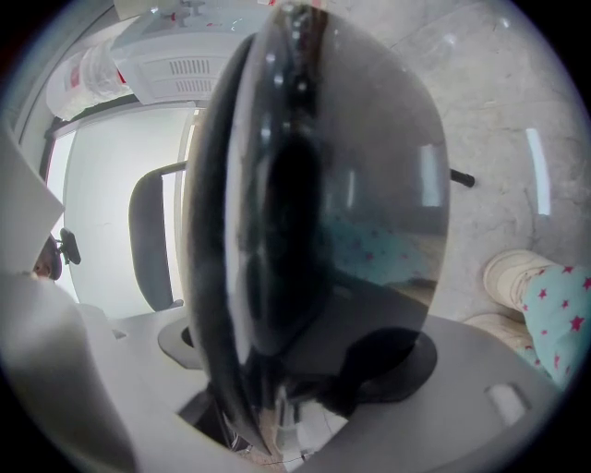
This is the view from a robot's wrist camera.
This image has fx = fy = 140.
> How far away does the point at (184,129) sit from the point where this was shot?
61 centimeters.
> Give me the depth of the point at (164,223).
65 centimeters.
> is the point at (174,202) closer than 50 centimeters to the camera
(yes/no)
No.
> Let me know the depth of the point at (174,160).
63 centimeters.
